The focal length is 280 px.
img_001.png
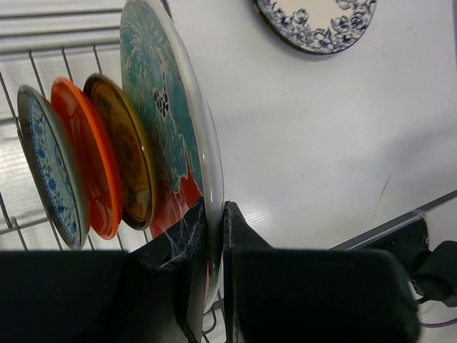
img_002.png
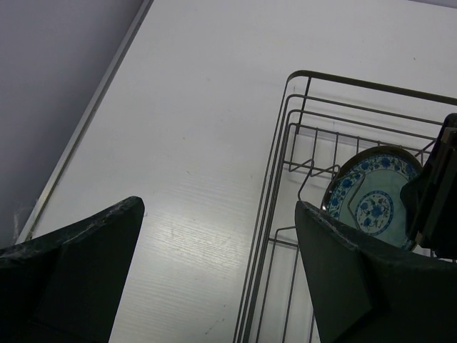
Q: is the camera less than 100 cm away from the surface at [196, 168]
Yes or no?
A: yes
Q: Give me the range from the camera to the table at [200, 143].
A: 41.6 cm
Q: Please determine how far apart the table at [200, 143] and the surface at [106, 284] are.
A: 32.0 cm
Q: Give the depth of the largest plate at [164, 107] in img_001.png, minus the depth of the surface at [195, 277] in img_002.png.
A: -18.1 cm
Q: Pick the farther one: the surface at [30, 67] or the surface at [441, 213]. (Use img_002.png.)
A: the surface at [30, 67]
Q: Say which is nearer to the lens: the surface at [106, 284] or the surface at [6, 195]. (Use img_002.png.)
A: the surface at [106, 284]
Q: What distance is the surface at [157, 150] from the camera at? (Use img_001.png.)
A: 19.8 cm
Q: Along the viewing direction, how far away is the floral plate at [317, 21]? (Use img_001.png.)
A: 39.1 cm
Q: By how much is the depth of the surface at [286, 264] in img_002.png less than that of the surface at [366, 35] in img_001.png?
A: 10.3 cm
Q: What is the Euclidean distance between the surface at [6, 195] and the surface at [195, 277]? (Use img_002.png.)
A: 27.8 cm
